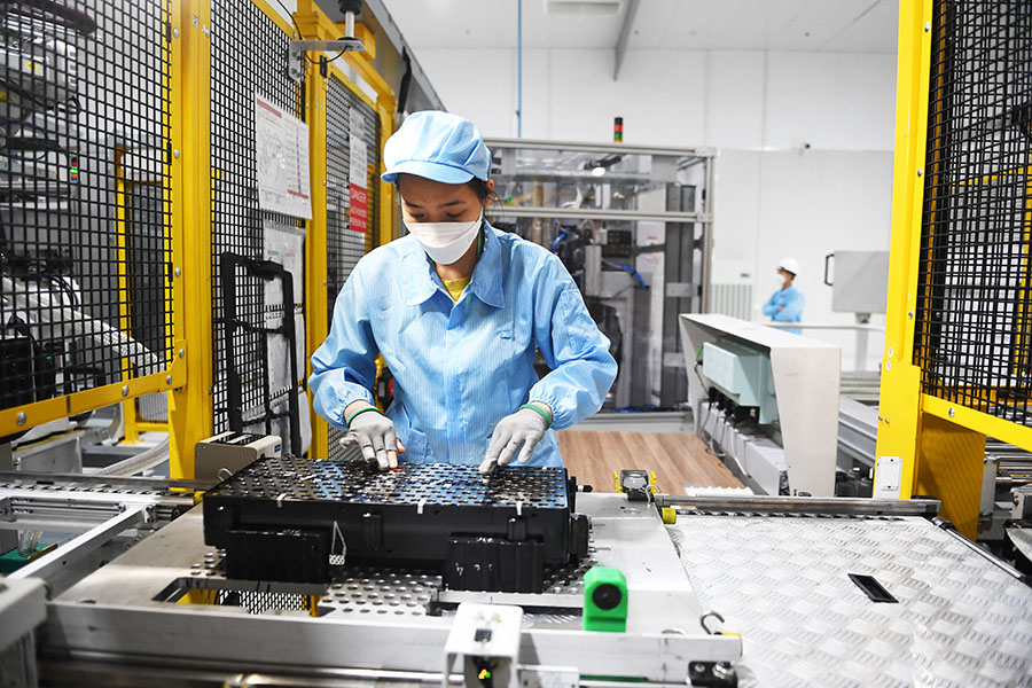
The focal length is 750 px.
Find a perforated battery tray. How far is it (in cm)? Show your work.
Location: (396, 520)
Edges: (206, 516), (585, 526)
Apparent size = sqrt((585 - 206)^2 + (526 - 516)^2) = 379 px
Physical size: about 55.5 cm
Distance = focal length * physical size / apparent size = 750 * 55.5 / 379 = 109.8 cm
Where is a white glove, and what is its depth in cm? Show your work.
Location: (514, 438)
Edges: (481, 471), (540, 413)
Apparent size = sqrt((540 - 481)^2 + (471 - 413)^2) = 83 px
Physical size: about 15.5 cm
Distance = focal length * physical size / apparent size = 750 * 15.5 / 83 = 140.1 cm
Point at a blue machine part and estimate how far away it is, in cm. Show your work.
Location: (742, 376)
Edges: (708, 342), (776, 419)
Apparent size = sqrt((776 - 708)^2 + (419 - 342)^2) = 103 px
Physical size: about 39.4 cm
Distance = focal length * physical size / apparent size = 750 * 39.4 / 103 = 286.9 cm
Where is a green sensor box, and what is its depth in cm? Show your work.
Location: (604, 600)
Edges: (603, 567), (607, 632)
Apparent size = sqrt((607 - 603)^2 + (632 - 567)^2) = 65 px
Physical size: about 8.4 cm
Distance = focal length * physical size / apparent size = 750 * 8.4 / 65 = 96.9 cm
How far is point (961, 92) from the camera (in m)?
1.454
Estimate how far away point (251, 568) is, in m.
1.080
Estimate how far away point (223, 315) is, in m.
1.731
